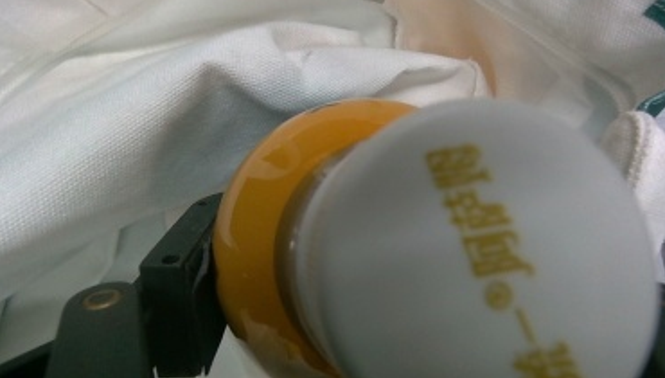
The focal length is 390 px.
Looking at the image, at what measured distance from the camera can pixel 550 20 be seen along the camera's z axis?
11.9 centimetres

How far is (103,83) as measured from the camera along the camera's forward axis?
0.10 m

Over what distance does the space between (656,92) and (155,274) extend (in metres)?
0.13

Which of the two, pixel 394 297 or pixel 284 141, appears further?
pixel 284 141

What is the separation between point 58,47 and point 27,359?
0.11m

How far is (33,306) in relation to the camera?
165 millimetres

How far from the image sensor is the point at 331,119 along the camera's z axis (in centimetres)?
9.1

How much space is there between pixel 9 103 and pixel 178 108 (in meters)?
0.06

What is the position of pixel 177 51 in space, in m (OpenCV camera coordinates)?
(-0.043, -0.038, 0.106)

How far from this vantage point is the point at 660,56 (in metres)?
0.11

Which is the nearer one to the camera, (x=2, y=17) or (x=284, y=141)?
(x=284, y=141)

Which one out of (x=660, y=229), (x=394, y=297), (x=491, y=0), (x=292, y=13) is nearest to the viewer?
(x=394, y=297)

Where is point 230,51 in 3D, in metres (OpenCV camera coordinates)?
(-0.028, -0.038, 0.106)

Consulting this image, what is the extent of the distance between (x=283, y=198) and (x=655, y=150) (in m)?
0.09

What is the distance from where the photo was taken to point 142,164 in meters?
0.10

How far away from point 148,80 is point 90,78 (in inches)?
1.54

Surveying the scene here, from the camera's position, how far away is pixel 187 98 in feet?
0.33

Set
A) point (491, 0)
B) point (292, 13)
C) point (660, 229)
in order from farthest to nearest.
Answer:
1. point (292, 13)
2. point (491, 0)
3. point (660, 229)

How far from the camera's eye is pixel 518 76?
0.491 ft

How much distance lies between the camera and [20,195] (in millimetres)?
85

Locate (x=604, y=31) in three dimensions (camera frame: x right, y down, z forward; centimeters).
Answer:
(7.7, -4.5, 11.3)

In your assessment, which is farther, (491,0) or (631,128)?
(491,0)
